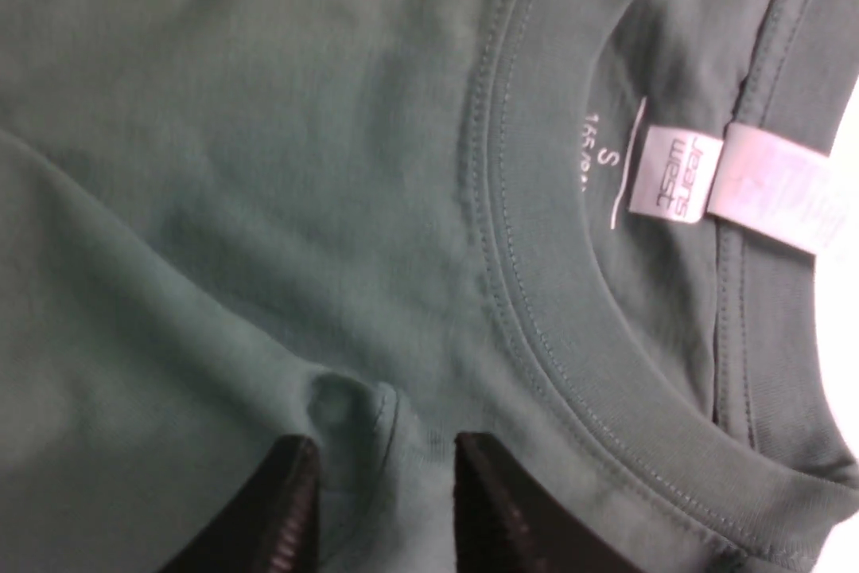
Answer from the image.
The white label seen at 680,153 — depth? About 16.6 cm.
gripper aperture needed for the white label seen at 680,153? About 1.7 cm.
